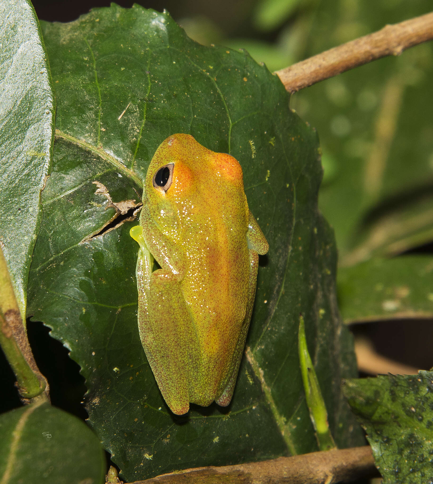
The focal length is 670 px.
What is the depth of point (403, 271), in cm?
12.2
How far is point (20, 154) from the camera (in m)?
0.08
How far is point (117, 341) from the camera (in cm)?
8.1
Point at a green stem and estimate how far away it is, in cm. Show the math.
Position in the image: (314, 395)
Endpoints: (300, 315), (327, 450)
Size in the image = √((327 − 300)² + (450 − 315)²) = 138 px
Actual size ≈ 2.0 cm
Distance = focal length × actual size ÷ size in the image = 670 × 2.0 ÷ 138 = 9.7 cm
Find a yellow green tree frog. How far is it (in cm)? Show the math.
Position in the image: (196, 271)
Endpoints: (190, 136), (196, 403)
Size in the image = √((196 − 190)² + (403 − 136)²) = 267 px
Actual size ≈ 3.5 cm
Distance = focal length × actual size ÷ size in the image = 670 × 3.5 ÷ 267 = 8.8 cm
